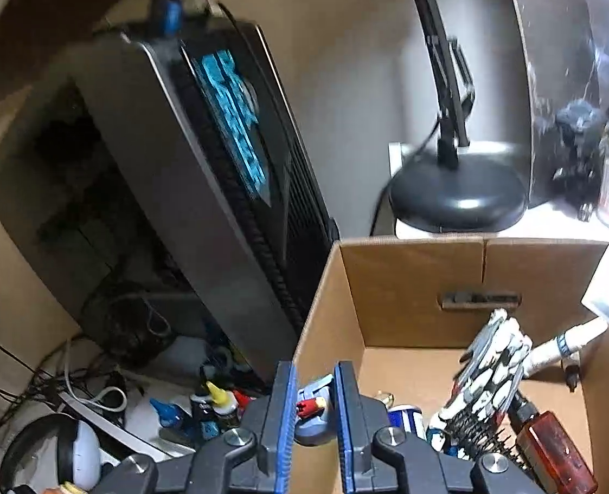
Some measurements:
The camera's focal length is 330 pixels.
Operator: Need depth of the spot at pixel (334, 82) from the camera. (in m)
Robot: 0.399 metres
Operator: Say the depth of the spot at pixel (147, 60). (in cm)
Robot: 18.5 centimetres
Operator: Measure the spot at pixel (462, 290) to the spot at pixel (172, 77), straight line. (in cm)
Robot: 30.2 centimetres
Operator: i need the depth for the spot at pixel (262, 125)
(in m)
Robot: 0.299 metres
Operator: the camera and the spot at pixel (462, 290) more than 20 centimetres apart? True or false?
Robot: true
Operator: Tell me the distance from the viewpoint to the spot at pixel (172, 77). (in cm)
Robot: 20.1 centimetres
